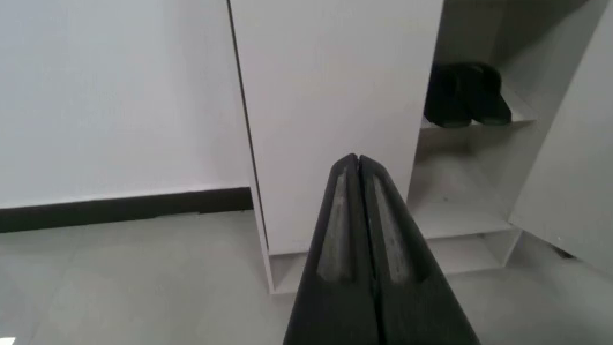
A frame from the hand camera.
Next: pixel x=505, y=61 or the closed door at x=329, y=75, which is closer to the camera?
the closed door at x=329, y=75
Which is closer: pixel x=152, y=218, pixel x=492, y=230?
pixel x=492, y=230
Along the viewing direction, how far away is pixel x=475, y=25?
0.783 meters
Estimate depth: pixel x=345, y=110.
0.599 meters
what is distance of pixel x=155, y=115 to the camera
0.830 meters
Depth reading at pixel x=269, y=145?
0.628 meters
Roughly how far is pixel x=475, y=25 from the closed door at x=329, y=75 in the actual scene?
0.431 meters
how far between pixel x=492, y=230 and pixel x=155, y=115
0.750 meters
